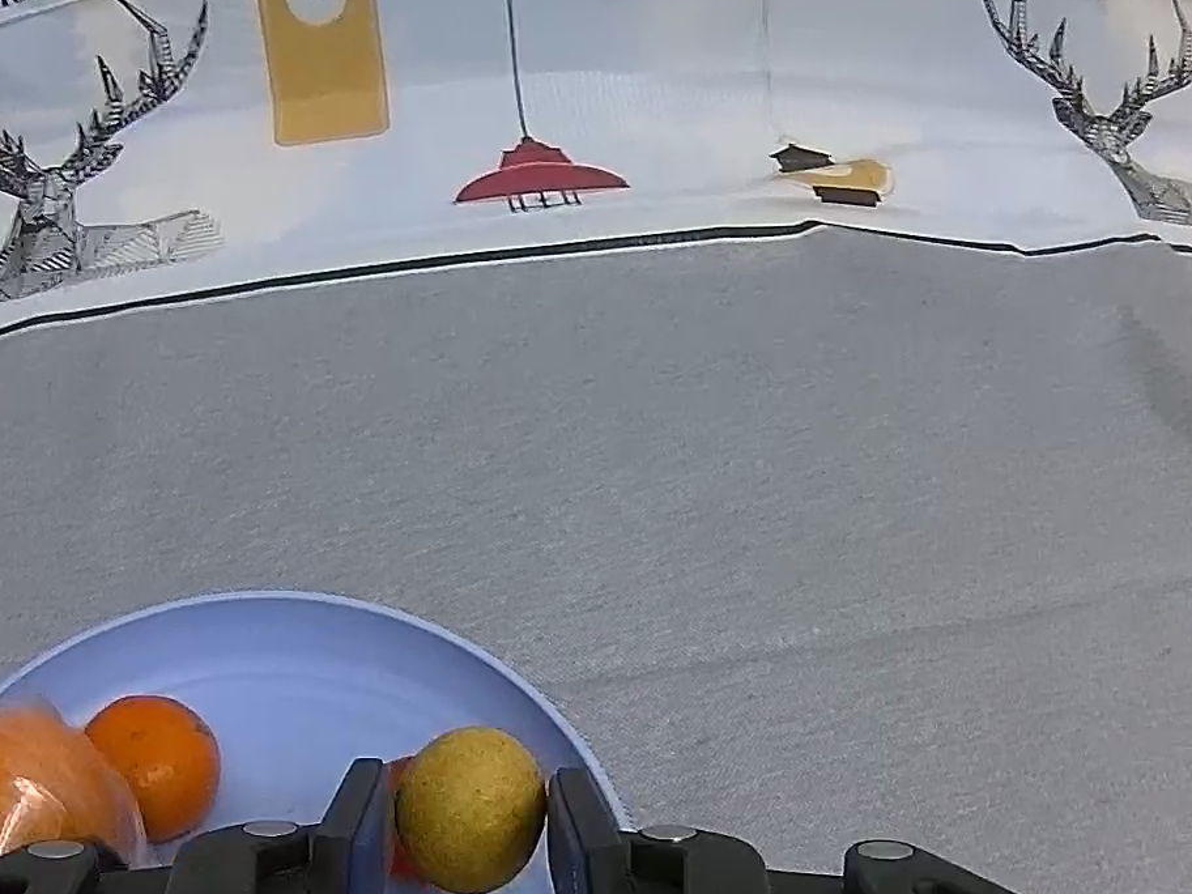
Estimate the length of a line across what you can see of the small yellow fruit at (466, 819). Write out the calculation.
Actual size ≈ 2.4 cm
Opposite edges: (449, 890), (489, 729)
Size in pixels = √((489 − 449)² + (890 − 729)²) = 166 px
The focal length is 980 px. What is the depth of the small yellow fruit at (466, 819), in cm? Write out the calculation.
Depth = focal length × actual size ÷ size in pixels = 980 × 2.4 ÷ 166 = 14.2 cm
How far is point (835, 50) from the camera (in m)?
0.469
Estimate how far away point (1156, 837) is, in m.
0.229
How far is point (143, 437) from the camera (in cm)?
35.6
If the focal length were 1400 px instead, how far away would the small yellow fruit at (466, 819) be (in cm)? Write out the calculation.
Depth = focal length × actual size ÷ size in pixels = 1400 × 2.4 ÷ 166 = 20.2 cm
